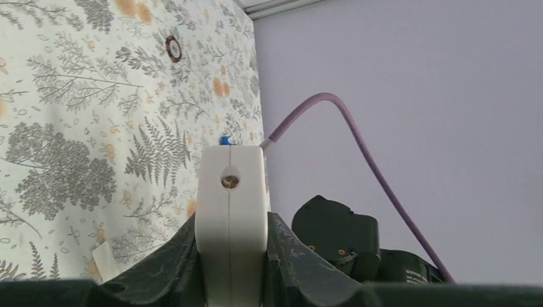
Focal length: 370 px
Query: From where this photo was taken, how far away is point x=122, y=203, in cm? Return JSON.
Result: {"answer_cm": 41.2}
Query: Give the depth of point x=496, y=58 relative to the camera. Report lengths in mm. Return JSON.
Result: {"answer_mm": 798}
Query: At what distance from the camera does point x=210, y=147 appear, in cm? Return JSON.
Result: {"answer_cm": 11.6}
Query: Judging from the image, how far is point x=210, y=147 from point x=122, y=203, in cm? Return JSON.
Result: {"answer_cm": 34.0}
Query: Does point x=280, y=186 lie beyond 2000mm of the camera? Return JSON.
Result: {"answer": false}
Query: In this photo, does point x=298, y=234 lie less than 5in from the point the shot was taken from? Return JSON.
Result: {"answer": false}
